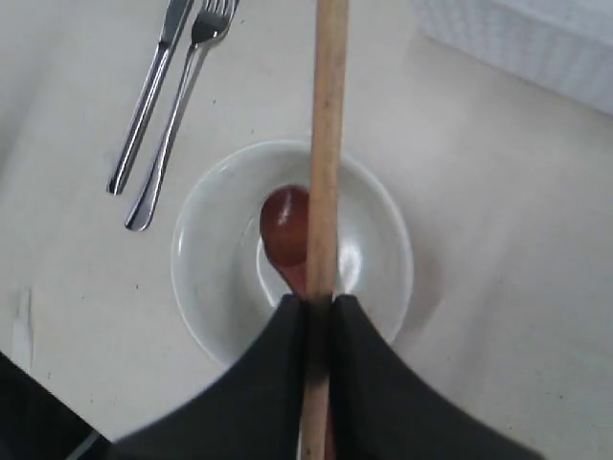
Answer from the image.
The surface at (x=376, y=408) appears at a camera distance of 68 mm.
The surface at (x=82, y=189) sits 346 mm from the camera.
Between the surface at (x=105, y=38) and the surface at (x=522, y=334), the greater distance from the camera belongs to the surface at (x=105, y=38).
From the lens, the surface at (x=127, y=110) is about 339 mm away.
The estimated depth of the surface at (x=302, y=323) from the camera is 102 mm.
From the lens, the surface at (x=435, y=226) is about 267 mm away.
